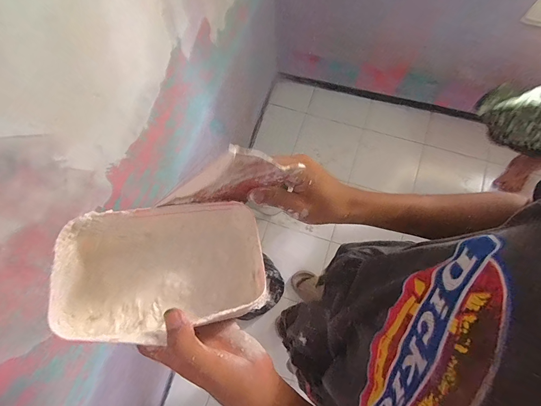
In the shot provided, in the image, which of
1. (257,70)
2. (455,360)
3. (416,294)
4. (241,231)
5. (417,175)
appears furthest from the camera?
(417,175)

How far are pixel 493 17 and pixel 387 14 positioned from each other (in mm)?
400

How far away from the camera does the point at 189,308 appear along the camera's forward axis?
33.3 cm

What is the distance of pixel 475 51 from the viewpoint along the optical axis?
4.502 ft

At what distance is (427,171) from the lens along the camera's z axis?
1653 millimetres

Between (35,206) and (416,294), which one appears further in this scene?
(35,206)

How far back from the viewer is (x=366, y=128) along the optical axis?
1.626 metres

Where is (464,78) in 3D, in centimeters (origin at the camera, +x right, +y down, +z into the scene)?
(91.9, -58.8, 148.5)

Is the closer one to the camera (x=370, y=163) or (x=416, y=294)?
(x=416, y=294)

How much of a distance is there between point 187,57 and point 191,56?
0.069ft

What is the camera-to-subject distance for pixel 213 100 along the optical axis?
0.920 m

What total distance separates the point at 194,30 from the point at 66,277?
0.602 meters

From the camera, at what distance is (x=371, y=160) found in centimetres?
164.0

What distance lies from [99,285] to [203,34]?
0.627 metres

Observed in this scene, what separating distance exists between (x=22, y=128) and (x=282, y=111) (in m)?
1.320

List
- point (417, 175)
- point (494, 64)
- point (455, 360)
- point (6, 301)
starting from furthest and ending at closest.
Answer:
point (417, 175)
point (494, 64)
point (6, 301)
point (455, 360)

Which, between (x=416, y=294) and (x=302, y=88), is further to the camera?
(x=302, y=88)

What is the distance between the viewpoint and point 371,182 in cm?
165.6

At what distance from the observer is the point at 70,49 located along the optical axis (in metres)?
0.396

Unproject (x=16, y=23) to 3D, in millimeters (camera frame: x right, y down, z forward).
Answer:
(-263, -186, 324)

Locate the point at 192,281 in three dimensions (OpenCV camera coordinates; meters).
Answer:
(-0.085, 0.086, 0.342)

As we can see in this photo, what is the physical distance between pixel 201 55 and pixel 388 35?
39.73 inches

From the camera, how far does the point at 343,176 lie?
1.598 metres
